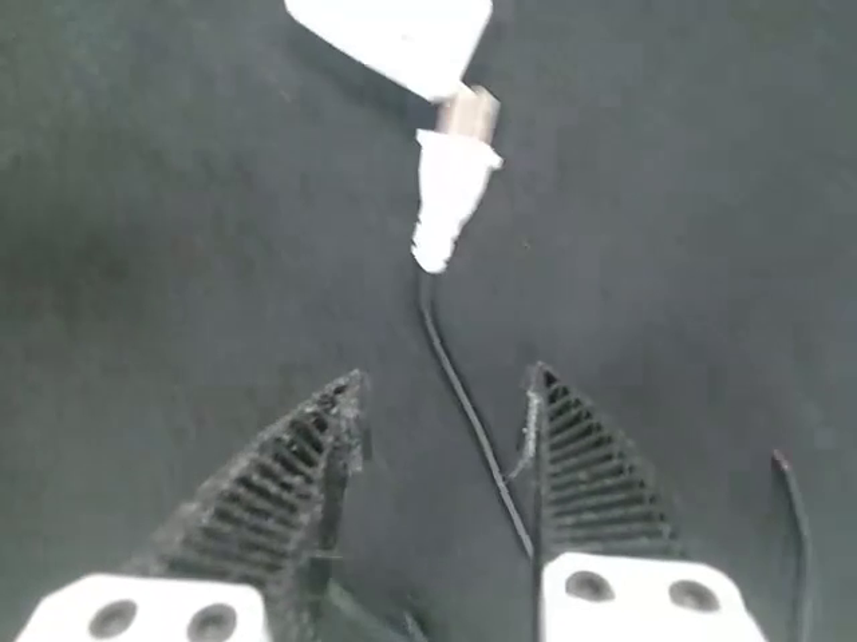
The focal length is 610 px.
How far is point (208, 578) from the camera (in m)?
0.08
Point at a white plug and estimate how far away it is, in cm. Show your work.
Location: (459, 161)
Endpoints: (455, 240), (461, 88)
Size in the image = sqrt((461 - 455)^2 + (240 - 88)^2) = 152 px
Actual size: about 4.8 cm
Distance = focal length * actual size / size in the image = 610 * 4.8 / 152 = 19.3 cm
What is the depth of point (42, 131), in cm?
18.0
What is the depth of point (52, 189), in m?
0.18
